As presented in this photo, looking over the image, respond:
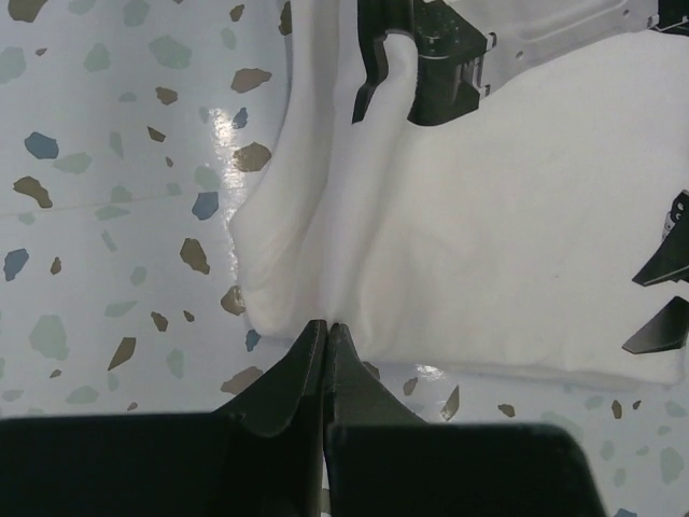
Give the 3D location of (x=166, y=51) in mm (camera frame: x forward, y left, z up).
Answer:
(208, 93, 106)

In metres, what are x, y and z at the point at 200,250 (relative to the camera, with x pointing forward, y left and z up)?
(0.206, 0.074, 0.006)

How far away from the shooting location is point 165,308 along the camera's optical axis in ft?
0.664

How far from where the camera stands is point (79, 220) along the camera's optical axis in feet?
0.654

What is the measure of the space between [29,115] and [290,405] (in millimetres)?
210

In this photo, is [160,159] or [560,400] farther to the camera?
[560,400]

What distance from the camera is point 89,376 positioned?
0.644 ft

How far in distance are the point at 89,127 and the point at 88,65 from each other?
0.102ft

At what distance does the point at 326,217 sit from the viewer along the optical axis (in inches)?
7.11

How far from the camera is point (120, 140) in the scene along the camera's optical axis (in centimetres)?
20.3

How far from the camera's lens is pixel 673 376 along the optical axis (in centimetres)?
22.3

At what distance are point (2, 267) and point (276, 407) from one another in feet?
0.628

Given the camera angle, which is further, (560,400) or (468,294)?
(560,400)

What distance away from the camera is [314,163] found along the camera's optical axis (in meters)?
0.197

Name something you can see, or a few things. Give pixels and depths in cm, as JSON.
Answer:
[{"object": "cloth", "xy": [484, 215], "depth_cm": 20.5}]

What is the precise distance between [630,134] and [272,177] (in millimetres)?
181

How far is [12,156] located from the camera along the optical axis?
19.7 centimetres
